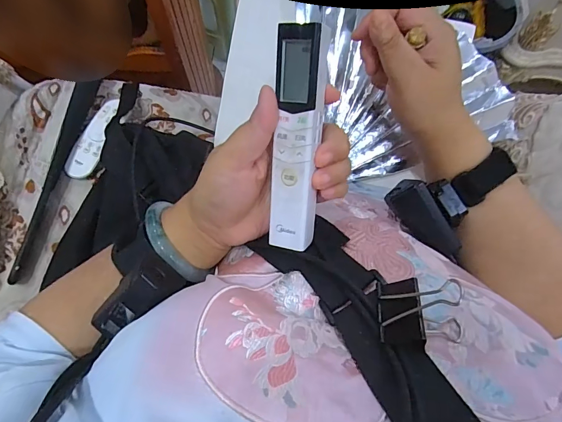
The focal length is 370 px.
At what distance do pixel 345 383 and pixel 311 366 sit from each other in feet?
0.07

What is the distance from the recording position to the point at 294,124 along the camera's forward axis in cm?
24.2

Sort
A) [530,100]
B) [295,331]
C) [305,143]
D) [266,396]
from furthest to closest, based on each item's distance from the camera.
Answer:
1. [530,100]
2. [305,143]
3. [295,331]
4. [266,396]

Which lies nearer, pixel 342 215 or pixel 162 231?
pixel 162 231

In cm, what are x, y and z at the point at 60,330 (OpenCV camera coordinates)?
(-16.9, 9.2, 28.0)

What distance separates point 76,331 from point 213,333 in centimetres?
14.1

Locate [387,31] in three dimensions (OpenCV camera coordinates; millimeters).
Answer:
(80, -134, 274)

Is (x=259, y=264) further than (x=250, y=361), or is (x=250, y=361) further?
(x=259, y=264)

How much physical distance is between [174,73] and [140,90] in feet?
0.55

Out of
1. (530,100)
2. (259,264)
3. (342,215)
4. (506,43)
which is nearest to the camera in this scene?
(259,264)

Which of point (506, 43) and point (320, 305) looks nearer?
point (320, 305)

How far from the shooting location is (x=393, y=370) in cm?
20.0

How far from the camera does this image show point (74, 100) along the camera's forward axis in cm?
54.6

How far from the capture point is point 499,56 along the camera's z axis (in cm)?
98.1

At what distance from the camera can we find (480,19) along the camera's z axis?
100.0 centimetres

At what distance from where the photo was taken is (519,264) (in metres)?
0.28

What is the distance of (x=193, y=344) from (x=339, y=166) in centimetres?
14.9

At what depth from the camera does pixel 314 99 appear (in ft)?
0.77

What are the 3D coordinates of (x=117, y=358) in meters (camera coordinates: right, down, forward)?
(-0.095, 0.085, 0.212)

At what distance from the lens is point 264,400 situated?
18.1cm

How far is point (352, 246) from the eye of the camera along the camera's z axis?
11.03 inches

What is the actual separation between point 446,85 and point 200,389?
0.27 m

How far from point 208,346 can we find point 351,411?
8.2 cm
